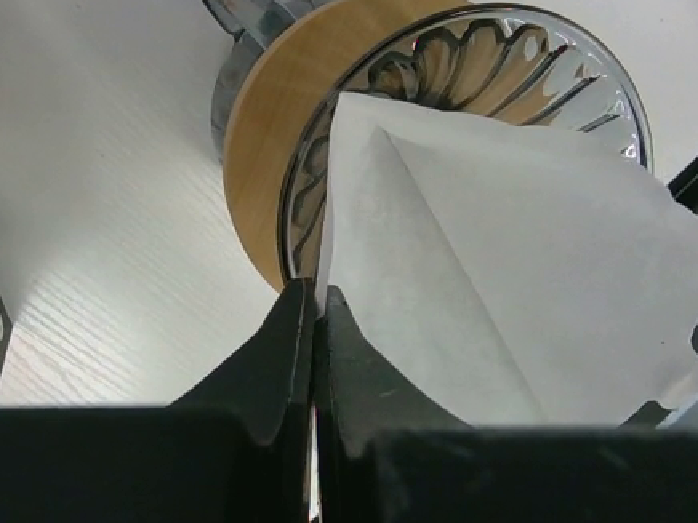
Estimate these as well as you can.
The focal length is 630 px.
Query: the surface at [436, 261] or the surface at [585, 21] nearer to camera
Result: the surface at [436, 261]
Query: the surface at [215, 18] or the surface at [452, 39] nearer to camera
Result: the surface at [452, 39]
Query: the surface at [132, 189] or the surface at [407, 218] nearer to camera
Result: the surface at [407, 218]
Query: Please determine how far apart the surface at [585, 21] and the surface at [452, 39] are. (Unit: centimeters)
Result: 22 centimeters
Query: please estimate depth for the surface at [260, 112]
(Unit: centimeters)
Result: 20 centimeters
